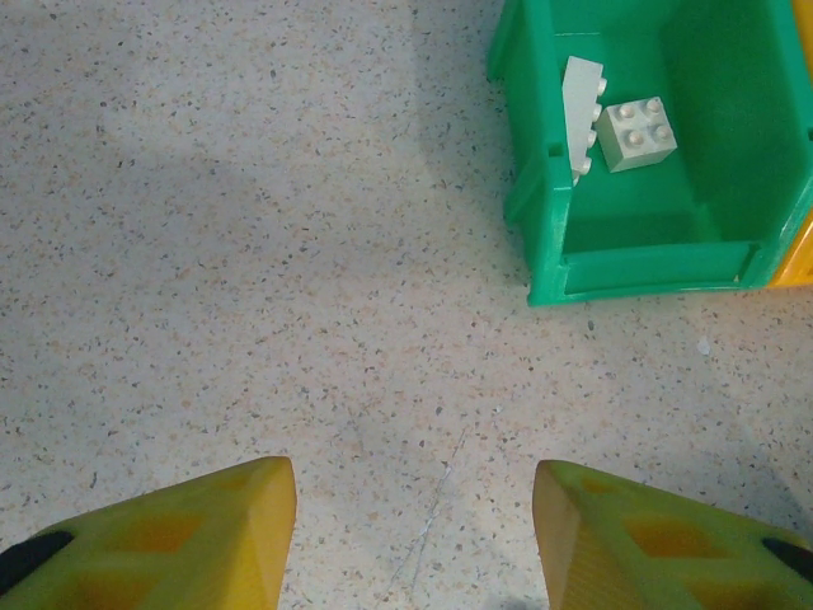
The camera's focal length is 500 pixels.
If the gripper were moved 0.1m forward, would its fingertips stop short of the small white lego at column 637, row 136? Write 1 for yes and 0 for no.
1
Left or right: which lateral move takes the gripper away from the green container at column 706, row 219?
left
For horizontal centring in the photo, must the small white lego at column 637, row 136 travel left or right?
left
